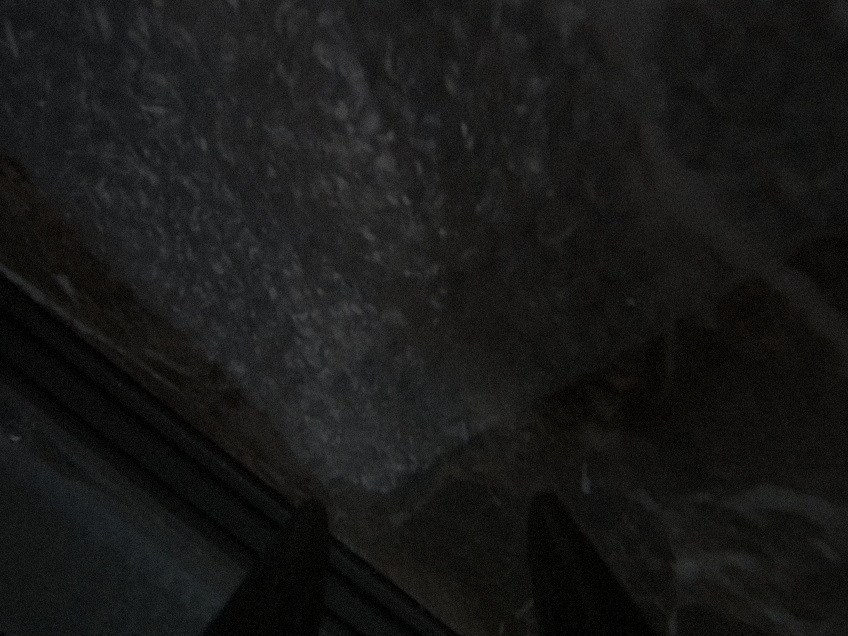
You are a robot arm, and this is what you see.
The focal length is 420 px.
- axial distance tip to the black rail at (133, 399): 0.05 m
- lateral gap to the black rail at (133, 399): 0.11 m left
